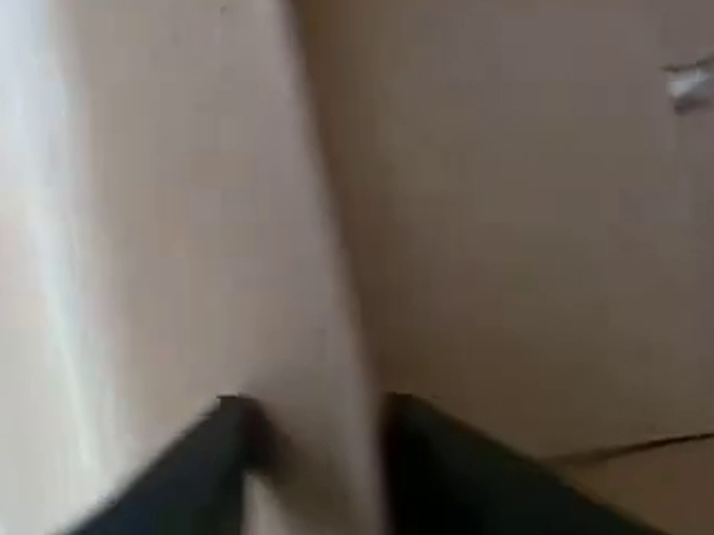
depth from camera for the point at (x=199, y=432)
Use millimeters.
~86 millimeters
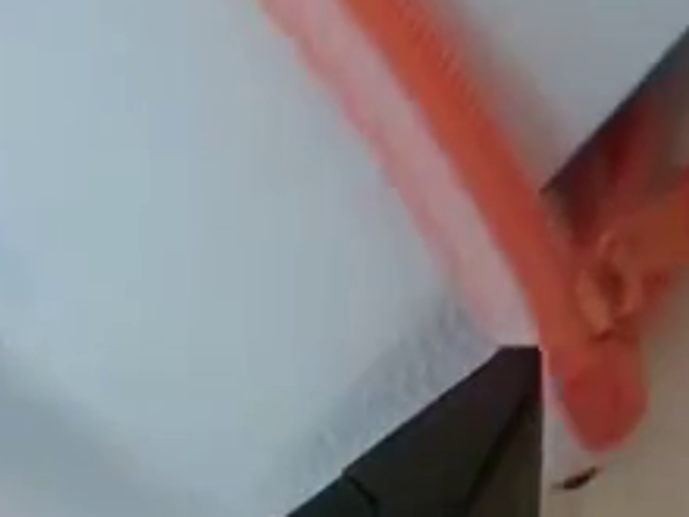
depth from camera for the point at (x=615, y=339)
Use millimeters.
~136 millimeters
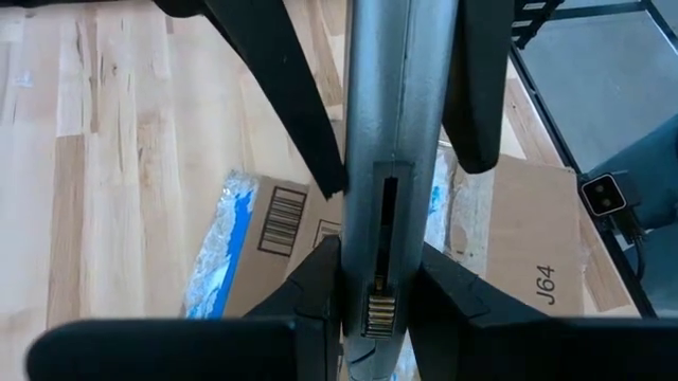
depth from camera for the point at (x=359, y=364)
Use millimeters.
~92 millimeters
